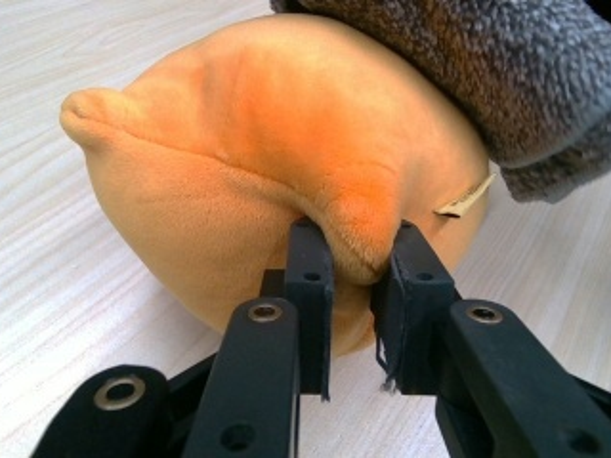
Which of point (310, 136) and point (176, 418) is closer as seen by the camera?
point (176, 418)

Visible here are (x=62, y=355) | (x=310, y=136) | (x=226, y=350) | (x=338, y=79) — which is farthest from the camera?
(x=62, y=355)

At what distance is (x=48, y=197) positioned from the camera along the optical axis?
0.666 ft

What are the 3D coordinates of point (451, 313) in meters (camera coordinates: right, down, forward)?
(0.026, 0.015, 0.072)

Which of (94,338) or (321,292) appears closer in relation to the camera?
(321,292)

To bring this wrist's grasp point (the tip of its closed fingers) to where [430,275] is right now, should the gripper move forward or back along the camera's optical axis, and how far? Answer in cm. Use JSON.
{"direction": "back", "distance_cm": 3.4}

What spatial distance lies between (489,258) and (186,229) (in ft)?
0.559

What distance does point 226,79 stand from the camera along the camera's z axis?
100mm

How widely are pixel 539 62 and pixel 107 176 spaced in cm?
11.8

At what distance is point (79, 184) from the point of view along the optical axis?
21.0 cm

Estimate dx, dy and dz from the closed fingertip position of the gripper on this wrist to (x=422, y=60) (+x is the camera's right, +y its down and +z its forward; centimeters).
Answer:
(2.4, -6.0, 1.3)

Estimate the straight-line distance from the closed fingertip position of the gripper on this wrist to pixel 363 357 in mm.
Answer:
78

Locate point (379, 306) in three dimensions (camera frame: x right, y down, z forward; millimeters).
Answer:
(16, 17, 91)

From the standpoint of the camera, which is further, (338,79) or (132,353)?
(132,353)

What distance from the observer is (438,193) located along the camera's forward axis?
11.3 centimetres

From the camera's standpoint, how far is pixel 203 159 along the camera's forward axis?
0.100 m

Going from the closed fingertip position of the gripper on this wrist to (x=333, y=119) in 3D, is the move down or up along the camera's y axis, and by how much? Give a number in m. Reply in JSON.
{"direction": "up", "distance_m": 0.032}

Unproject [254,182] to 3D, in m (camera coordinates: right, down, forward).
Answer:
(-0.012, -0.011, 0.099)

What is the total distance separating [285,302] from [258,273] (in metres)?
0.033

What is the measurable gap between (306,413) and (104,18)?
0.991ft

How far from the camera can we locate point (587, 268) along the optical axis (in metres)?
0.219

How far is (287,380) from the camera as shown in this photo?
5.7 cm

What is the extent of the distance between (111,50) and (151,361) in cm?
21.9

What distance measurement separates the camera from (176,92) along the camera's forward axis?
0.341 ft

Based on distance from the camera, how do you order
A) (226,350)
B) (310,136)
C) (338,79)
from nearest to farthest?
(226,350), (310,136), (338,79)

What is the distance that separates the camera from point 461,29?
11.7cm

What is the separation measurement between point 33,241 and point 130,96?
0.118 metres
